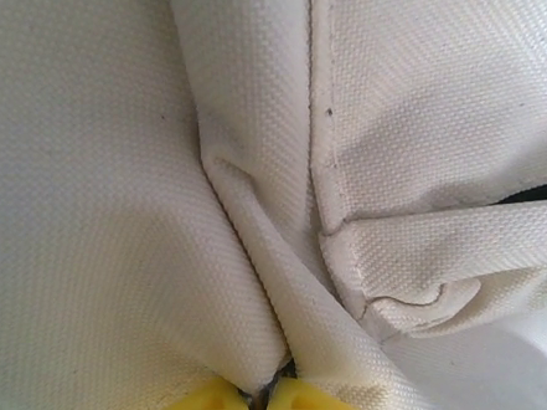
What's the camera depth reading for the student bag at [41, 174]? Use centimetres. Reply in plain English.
Approximately 7.2 cm.
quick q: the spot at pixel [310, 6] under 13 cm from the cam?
Yes
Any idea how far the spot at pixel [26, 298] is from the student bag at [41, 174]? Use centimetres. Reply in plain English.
About 2.1 cm, straight-line.
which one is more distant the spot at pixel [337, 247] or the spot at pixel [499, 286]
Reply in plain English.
I'd go with the spot at pixel [499, 286].
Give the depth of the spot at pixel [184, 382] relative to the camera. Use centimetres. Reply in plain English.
9.1 cm or so.
